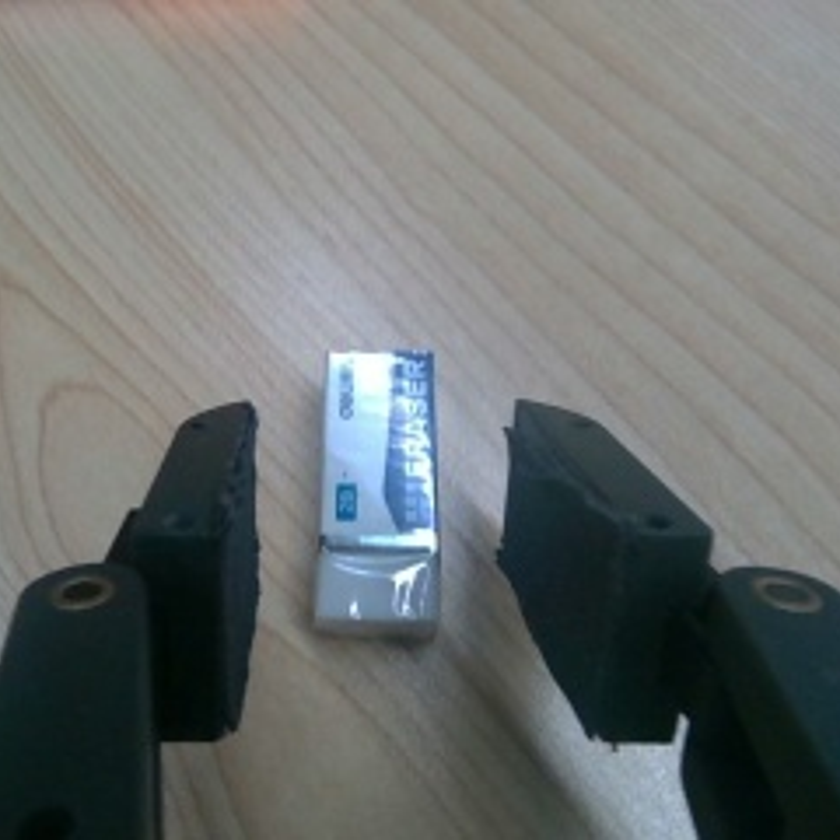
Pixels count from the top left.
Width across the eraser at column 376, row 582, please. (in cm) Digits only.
1.6
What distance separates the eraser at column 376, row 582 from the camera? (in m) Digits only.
0.106
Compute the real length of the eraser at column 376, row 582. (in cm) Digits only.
4.3
